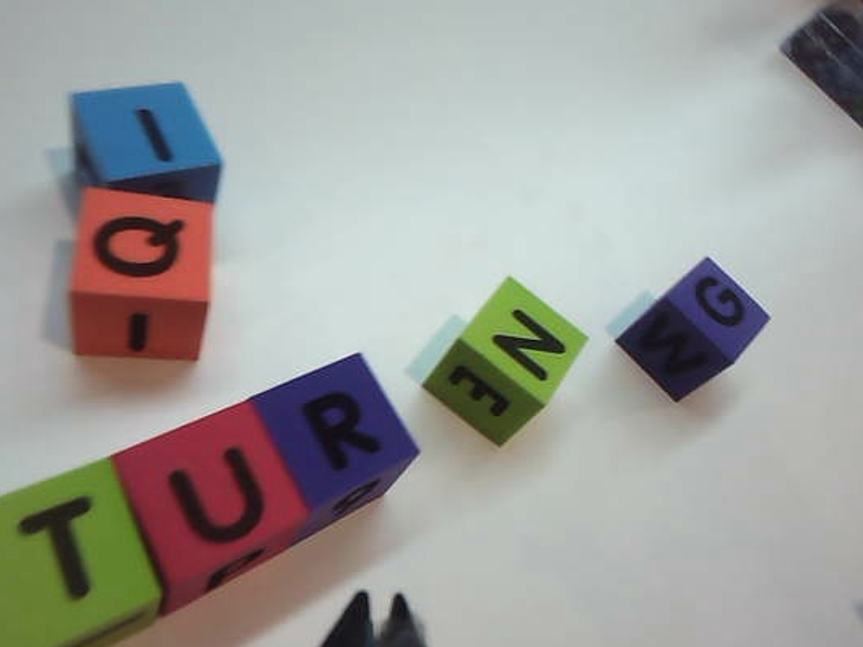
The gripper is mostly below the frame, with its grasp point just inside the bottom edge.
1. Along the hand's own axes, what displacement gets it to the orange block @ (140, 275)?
0.114m left, 0.044m down, 0.199m forward
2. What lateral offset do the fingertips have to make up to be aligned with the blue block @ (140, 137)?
0.129m left
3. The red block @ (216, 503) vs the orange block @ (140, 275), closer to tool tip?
the red block
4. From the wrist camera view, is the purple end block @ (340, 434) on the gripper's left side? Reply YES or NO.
YES
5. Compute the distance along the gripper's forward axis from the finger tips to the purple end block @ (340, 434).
0.165m
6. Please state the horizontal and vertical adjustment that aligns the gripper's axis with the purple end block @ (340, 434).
0.035m left, 0.096m down
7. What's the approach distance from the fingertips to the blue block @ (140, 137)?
0.259m
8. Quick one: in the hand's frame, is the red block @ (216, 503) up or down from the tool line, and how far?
0.099m down
